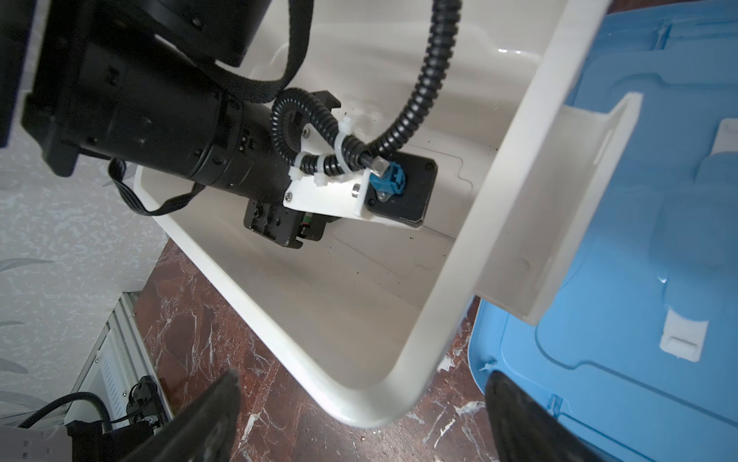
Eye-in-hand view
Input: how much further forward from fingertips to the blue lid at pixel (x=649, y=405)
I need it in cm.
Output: Depth-wise, along the approach, the blue lid at pixel (x=649, y=405) lies in front of the fingers by 4.6 cm.
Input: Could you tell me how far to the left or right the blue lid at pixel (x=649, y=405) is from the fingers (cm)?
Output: In the left-right direction, the blue lid at pixel (x=649, y=405) is displaced from the claw by 20.2 cm to the right.
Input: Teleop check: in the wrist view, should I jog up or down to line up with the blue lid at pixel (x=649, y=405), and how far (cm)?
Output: In the gripper's frame, the blue lid at pixel (x=649, y=405) sits relative to its pointing line, up or down, at 9.2 cm down.
